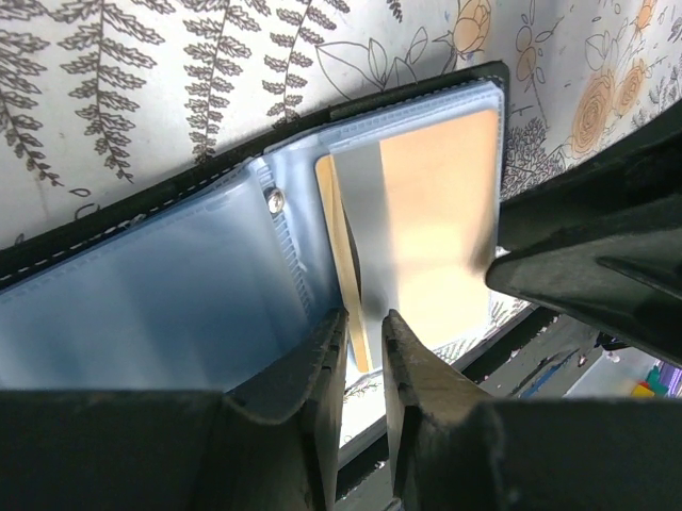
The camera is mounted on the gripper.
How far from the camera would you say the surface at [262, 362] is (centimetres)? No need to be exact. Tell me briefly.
The surface at [262, 362] is at a depth of 13 centimetres.
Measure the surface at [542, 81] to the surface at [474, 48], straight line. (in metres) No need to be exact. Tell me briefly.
Straight-line distance, the surface at [542, 81] to the surface at [474, 48]: 0.05 metres.
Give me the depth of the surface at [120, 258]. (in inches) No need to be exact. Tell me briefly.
The range from the camera to the surface at [120, 258] is 4 inches.
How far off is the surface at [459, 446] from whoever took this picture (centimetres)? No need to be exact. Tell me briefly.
The surface at [459, 446] sits 4 centimetres from the camera.
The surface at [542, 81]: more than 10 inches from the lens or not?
Nope.
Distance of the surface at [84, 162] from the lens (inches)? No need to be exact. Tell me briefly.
The surface at [84, 162] is at a depth of 4 inches.
